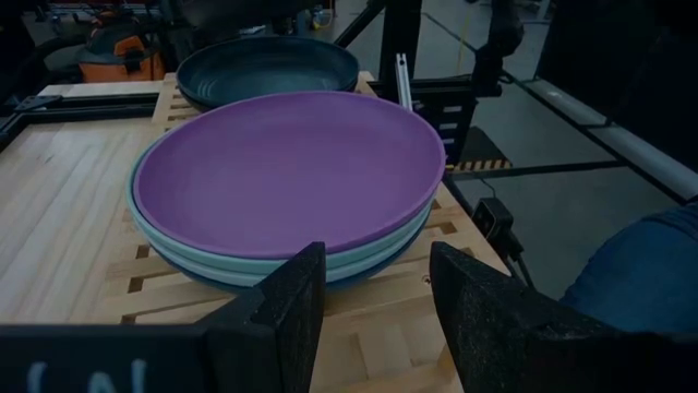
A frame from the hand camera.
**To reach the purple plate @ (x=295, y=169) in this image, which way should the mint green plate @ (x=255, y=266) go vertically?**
up

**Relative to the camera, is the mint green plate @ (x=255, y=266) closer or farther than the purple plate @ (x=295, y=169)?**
closer

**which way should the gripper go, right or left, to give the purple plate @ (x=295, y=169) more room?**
right

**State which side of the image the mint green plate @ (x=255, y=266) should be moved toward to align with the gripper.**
right

